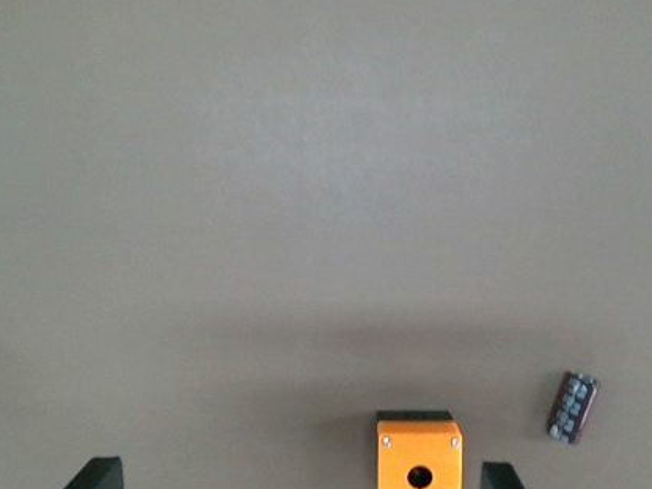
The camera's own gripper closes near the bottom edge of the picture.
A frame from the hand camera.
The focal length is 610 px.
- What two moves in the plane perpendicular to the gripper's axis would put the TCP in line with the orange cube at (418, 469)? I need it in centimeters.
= 7.8 to the right; 17.5 down
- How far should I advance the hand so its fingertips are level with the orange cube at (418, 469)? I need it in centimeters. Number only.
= 36.2
